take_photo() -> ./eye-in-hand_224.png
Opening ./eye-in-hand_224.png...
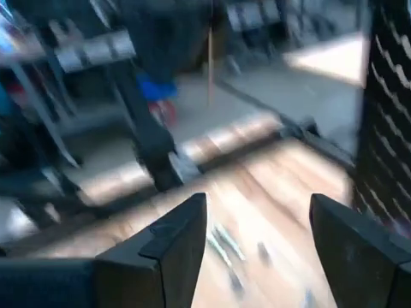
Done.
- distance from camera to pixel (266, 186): 621 mm.
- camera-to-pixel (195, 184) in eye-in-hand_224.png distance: 677 mm.
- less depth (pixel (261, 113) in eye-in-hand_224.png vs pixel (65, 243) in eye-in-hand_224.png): Pixel (65, 243) in eye-in-hand_224.png.
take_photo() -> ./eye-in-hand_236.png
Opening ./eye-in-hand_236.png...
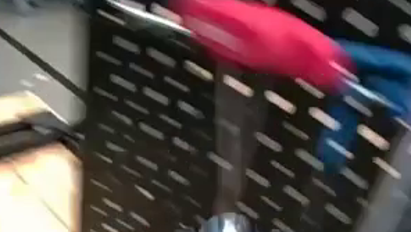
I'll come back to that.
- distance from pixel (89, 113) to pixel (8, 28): 3349 mm.
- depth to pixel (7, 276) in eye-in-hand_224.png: 37 mm.
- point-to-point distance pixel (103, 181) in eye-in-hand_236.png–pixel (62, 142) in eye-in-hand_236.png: 461 mm.
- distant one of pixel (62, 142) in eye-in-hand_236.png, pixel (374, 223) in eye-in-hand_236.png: Pixel (62, 142) in eye-in-hand_236.png.
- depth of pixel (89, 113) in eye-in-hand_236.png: 316 mm.
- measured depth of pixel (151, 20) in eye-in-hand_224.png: 187 mm.
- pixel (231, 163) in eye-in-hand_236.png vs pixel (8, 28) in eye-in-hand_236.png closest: Pixel (231, 163) in eye-in-hand_236.png.
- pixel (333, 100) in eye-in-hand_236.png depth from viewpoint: 231 mm.
